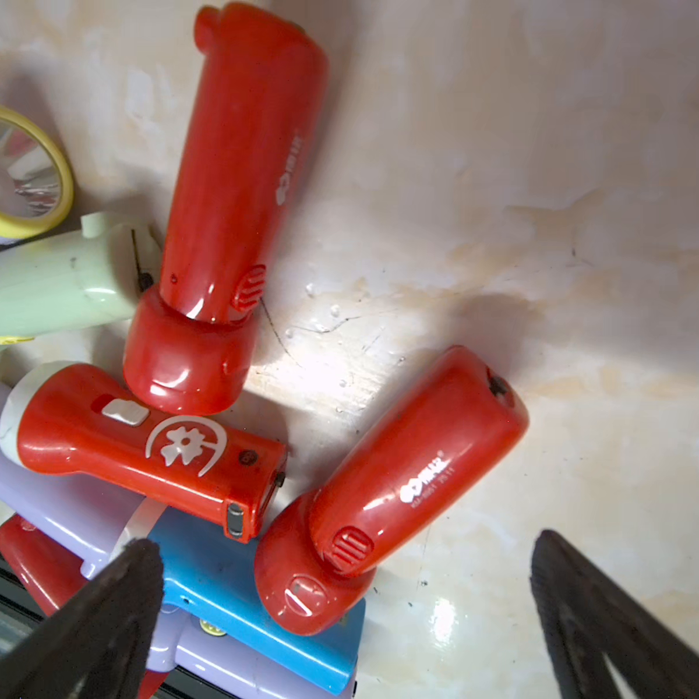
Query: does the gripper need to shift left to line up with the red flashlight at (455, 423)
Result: No
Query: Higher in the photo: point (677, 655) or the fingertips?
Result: The fingertips
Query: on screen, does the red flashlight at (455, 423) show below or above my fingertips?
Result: Above
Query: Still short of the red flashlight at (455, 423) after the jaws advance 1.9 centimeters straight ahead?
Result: Yes
